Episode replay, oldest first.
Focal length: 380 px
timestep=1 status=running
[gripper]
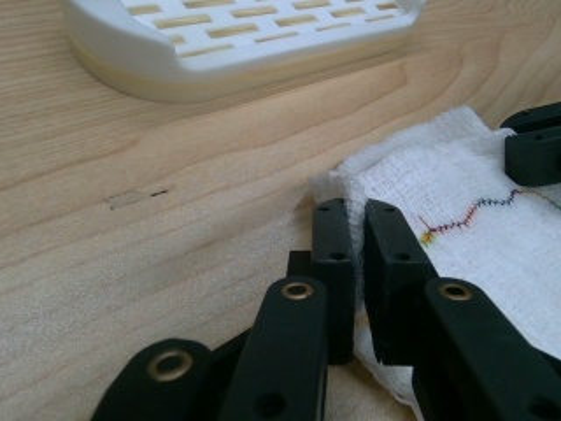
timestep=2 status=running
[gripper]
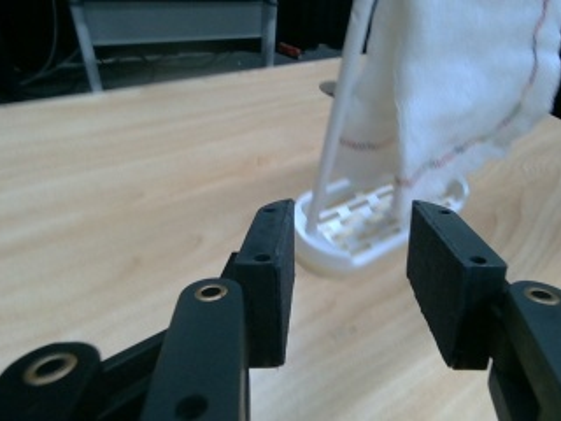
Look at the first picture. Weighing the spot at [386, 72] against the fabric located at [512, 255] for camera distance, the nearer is the fabric located at [512, 255].
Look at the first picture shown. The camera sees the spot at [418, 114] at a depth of 0.168 meters.
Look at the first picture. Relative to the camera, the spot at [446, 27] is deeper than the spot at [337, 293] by 0.149 meters.
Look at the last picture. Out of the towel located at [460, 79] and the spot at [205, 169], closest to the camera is the towel located at [460, 79].
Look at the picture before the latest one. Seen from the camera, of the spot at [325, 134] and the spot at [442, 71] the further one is the spot at [442, 71].
